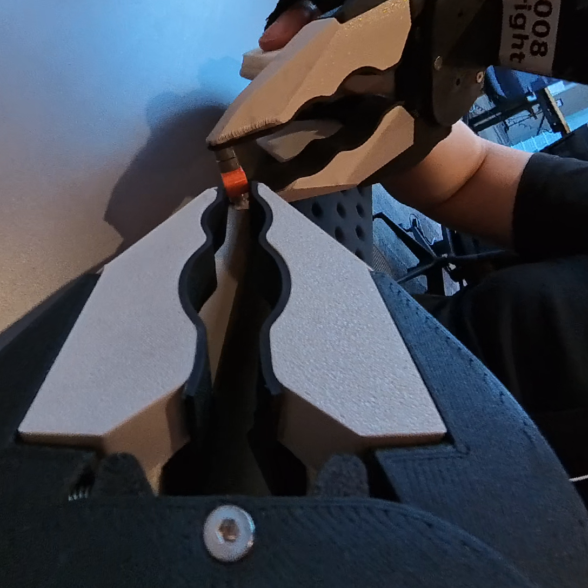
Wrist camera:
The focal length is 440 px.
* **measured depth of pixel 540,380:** 331 mm
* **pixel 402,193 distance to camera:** 447 mm
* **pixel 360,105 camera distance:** 192 mm
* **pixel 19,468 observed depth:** 60 mm
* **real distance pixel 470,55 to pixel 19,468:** 235 mm
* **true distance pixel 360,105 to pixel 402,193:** 267 mm
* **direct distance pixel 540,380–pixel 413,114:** 217 mm
